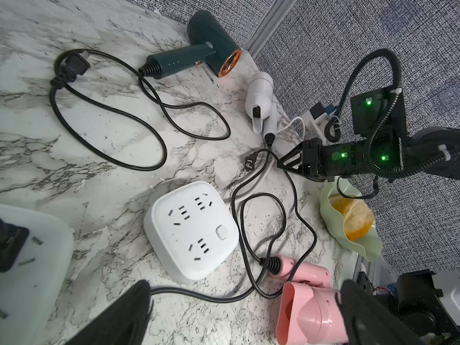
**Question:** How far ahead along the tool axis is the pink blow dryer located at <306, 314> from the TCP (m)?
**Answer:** Roughly 0.086 m ahead of the tips.

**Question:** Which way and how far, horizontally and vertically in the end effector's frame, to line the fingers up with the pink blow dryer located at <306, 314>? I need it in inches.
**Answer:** You'd move 3.3 in right and 6.6 in down.

